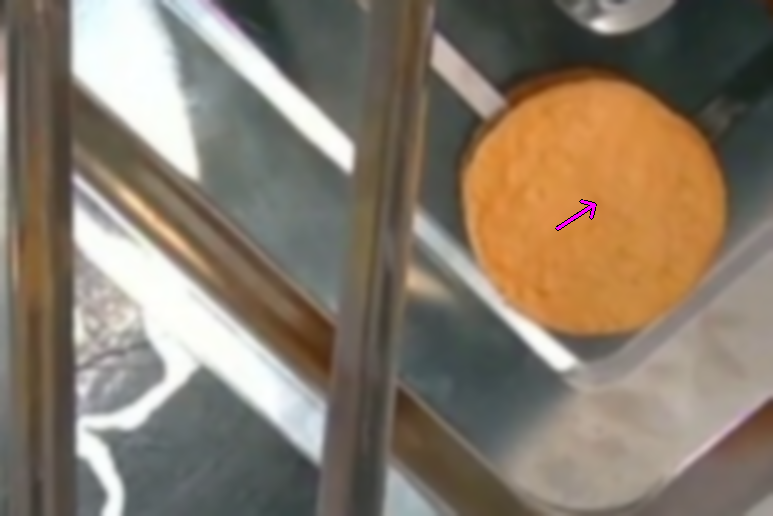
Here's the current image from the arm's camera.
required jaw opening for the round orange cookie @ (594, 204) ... 44 mm
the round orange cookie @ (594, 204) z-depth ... 218 mm
